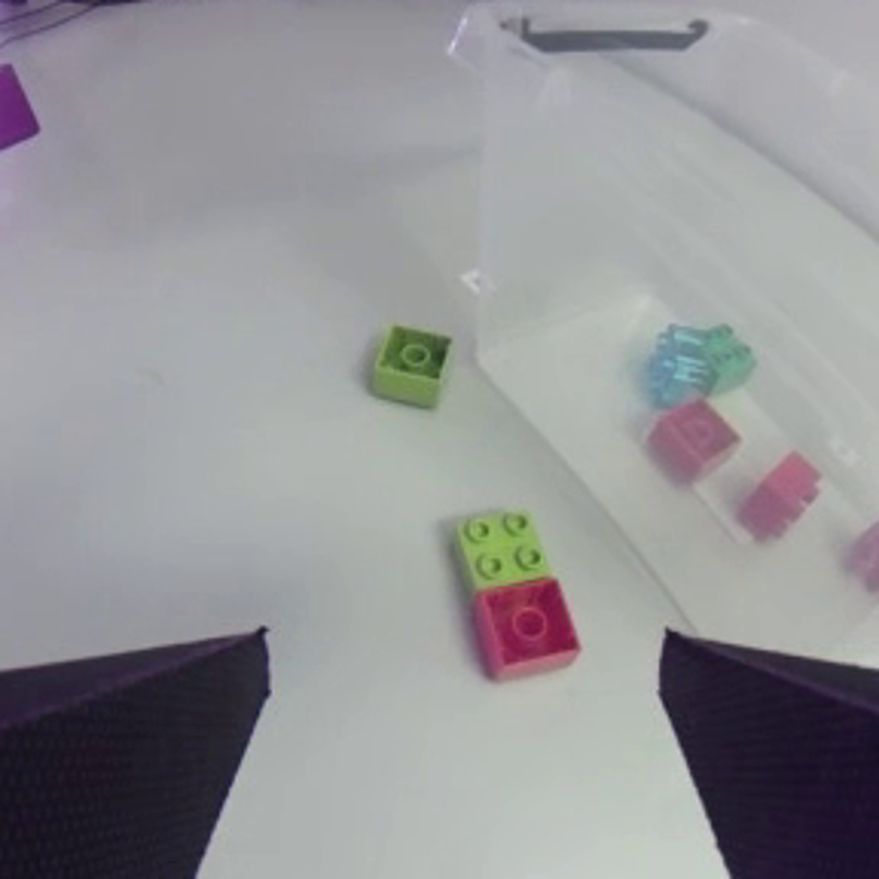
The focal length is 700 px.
Would you say the lime-green plastic brick at (505,557) is wider than 3.1 inches?
Answer:
no
How much distance separates the camera from the lime-green plastic brick at (505,557)?
Answer:
~10.7 inches
Need depth of the red plastic brick at (523,627) from the camera.
Answer:
~10.3 inches
Distance, the red plastic brick at (523,627) to the lime-green plastic brick at (505,557)?
Answer:
~1.1 inches
